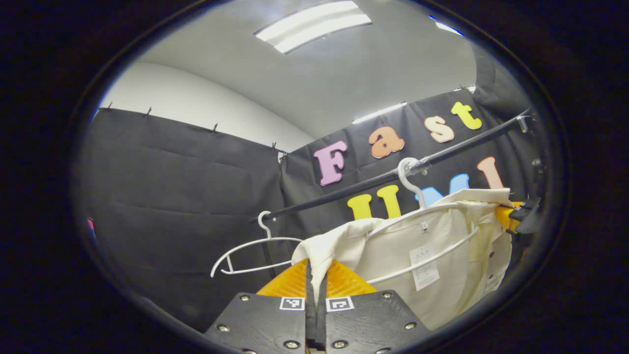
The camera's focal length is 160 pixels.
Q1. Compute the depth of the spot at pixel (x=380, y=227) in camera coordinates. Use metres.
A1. 0.185 metres.

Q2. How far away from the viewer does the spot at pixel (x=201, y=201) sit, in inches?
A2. 28.8 inches.

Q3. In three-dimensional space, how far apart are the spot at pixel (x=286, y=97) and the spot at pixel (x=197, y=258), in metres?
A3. 2.389 metres.

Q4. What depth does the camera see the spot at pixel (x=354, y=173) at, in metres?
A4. 0.987 metres.

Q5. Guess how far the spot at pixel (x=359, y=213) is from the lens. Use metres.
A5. 0.881 metres.

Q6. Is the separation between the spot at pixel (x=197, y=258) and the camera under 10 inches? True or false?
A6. False.

